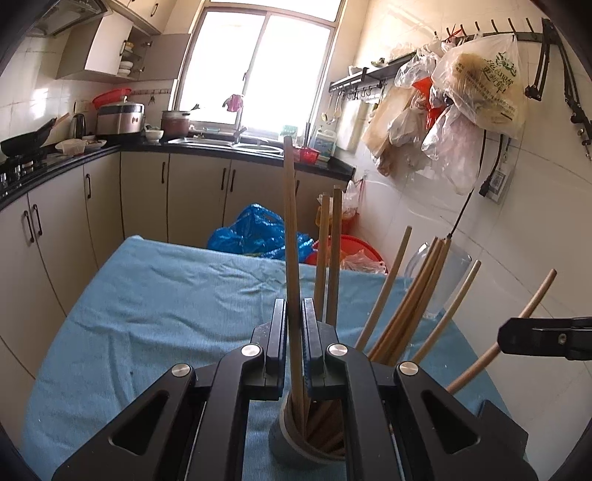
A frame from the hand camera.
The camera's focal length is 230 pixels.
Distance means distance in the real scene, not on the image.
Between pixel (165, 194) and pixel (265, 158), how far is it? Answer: I get 0.637 m.
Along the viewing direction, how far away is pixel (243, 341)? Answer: 0.269 m or so.
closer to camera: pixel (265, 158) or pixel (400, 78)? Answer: Going with pixel (400, 78).
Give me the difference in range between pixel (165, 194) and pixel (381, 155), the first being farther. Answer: Roughly 0.317 m farther from the camera.
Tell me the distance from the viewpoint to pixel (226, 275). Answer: Close to 0.373 m.
